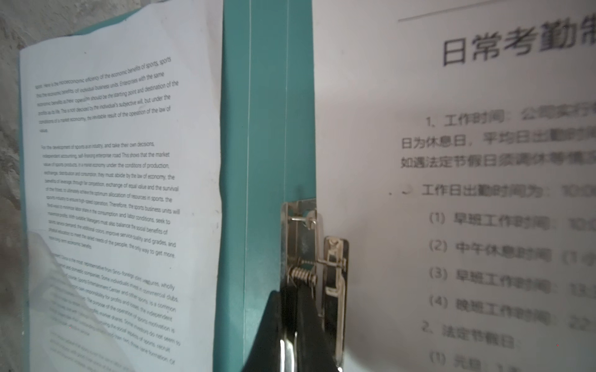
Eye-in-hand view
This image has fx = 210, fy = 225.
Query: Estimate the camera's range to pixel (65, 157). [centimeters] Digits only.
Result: 16.3
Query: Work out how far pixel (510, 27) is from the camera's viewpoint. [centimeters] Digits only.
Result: 7.1
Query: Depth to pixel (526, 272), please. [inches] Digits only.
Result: 2.8
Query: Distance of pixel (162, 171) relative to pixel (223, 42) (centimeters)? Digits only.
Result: 7.9
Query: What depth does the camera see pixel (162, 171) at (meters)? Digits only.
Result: 0.128
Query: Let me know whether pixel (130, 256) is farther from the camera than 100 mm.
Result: yes
